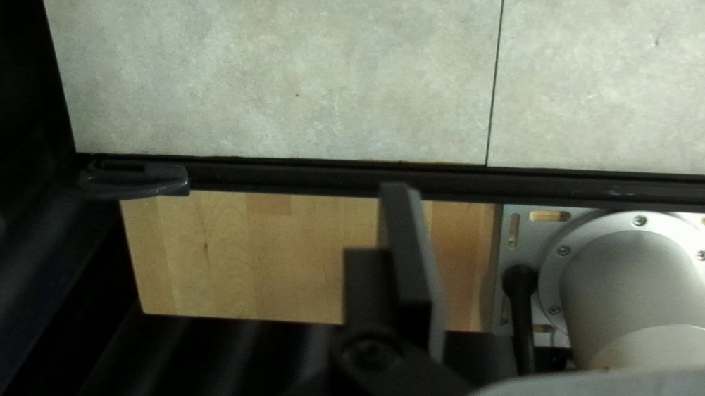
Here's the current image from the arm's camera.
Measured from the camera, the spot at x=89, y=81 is 52.9 cm away.
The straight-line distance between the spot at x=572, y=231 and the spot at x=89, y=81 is 35.7 cm.
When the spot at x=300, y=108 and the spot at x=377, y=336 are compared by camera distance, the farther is the spot at x=300, y=108.
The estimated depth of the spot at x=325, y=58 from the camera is 50.7 cm.
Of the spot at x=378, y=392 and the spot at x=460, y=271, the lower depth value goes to the spot at x=378, y=392.
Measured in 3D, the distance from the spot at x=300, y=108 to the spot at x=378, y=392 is 44.0 cm.
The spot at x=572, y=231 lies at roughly 54.6 cm from the camera.
